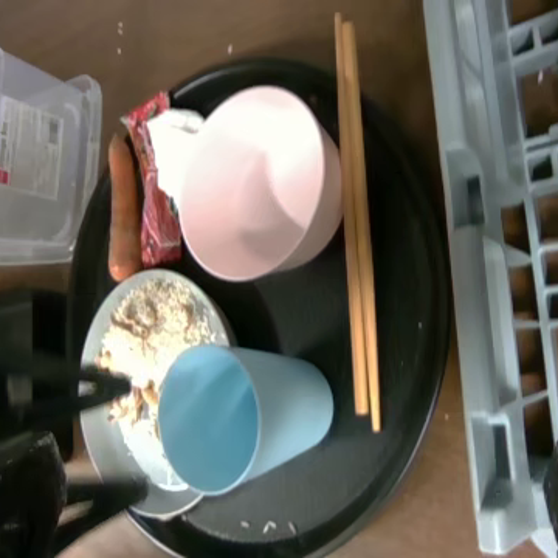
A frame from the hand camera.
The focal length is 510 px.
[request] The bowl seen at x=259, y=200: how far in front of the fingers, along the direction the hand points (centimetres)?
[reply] 28.0 cm.
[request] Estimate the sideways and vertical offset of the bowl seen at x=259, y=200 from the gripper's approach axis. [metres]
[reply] It's 0.029 m to the left and 0.029 m down in the gripper's frame.
